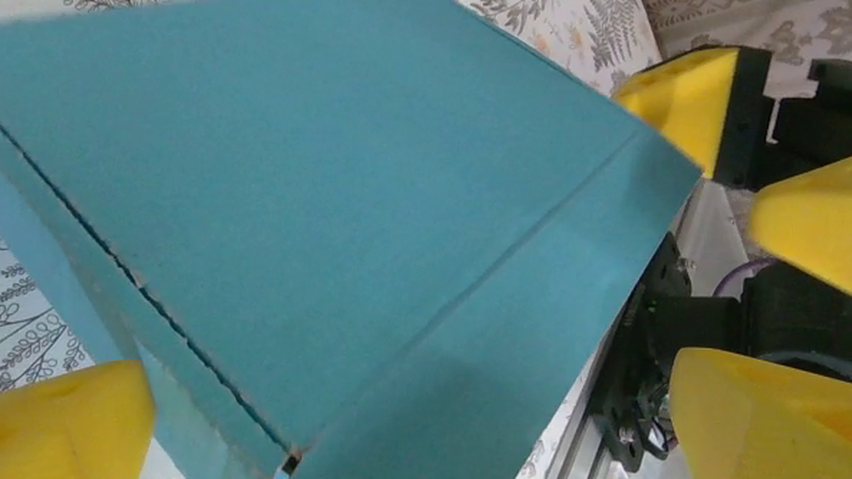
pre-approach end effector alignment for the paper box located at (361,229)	Left 1.0 cm and up 0.9 cm
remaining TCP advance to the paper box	3.4 cm
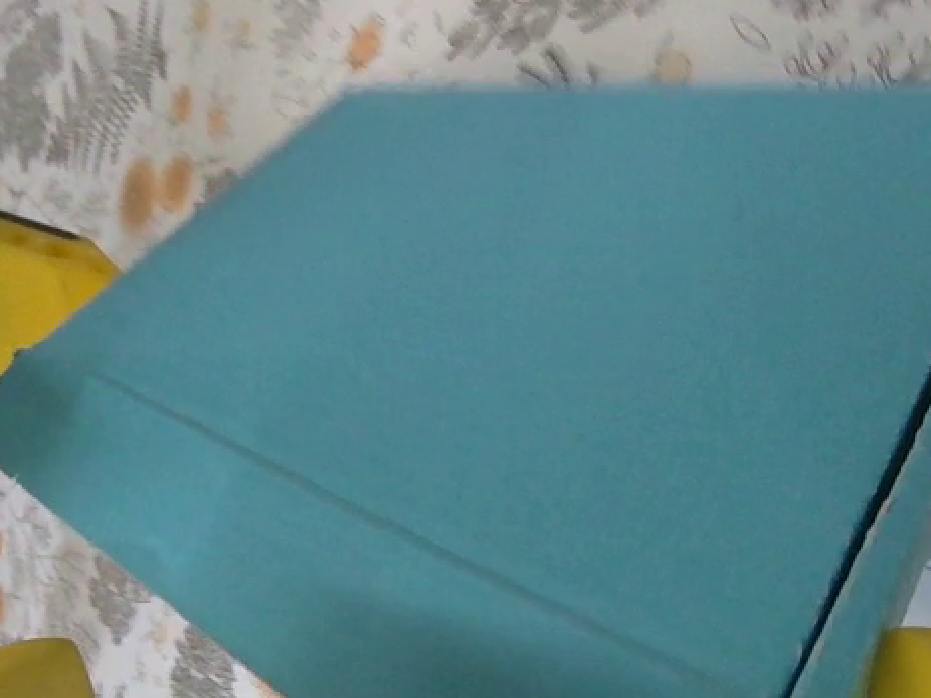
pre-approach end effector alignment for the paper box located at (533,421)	Right 0.8 cm and up 1.6 cm
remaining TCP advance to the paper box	3.3 cm
